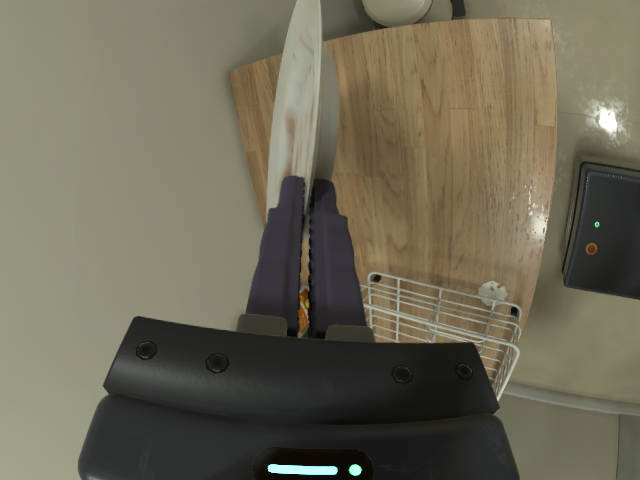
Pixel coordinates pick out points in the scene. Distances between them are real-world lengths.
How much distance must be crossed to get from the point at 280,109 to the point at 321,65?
207 mm

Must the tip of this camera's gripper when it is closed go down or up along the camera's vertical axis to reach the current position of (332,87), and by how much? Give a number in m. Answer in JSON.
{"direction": "up", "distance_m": 0.060}

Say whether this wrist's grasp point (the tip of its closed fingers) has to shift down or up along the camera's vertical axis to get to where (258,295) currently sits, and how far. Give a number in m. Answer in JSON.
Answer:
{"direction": "down", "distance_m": 0.041}

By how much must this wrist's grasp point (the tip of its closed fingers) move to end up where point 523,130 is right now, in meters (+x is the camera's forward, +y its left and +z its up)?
(0.186, -0.289, 0.126)

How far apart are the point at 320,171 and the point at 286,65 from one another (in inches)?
6.86

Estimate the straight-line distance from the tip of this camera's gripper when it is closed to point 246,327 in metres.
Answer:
0.105

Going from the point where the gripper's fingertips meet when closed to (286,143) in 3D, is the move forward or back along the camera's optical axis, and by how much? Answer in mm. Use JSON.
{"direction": "forward", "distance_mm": 145}

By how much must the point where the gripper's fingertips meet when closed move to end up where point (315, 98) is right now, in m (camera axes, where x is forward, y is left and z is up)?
(-0.042, -0.005, 0.034)

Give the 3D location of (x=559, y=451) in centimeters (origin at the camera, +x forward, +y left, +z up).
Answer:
(108.3, -132.2, -116.7)

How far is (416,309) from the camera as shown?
61.4cm

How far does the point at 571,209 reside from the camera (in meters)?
0.976

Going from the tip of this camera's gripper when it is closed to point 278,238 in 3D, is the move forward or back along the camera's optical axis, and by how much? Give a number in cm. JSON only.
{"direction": "back", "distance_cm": 5.6}

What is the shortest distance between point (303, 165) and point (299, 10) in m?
0.129

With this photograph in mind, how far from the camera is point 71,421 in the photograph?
1.293ft

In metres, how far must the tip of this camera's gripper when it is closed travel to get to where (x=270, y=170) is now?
0.193

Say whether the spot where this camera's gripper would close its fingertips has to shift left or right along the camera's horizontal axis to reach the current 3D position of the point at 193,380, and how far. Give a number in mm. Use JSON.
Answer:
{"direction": "left", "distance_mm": 17}

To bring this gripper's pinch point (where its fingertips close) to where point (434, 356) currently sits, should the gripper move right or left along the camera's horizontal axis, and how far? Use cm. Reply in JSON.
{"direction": "right", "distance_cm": 3.2}

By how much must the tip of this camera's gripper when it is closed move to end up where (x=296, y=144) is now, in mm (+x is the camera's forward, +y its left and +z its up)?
(117, 15, 63)

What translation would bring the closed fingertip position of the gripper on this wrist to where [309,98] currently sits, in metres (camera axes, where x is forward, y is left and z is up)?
(0.065, 0.002, 0.086)

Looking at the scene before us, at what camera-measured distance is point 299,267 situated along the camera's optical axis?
0.328 ft
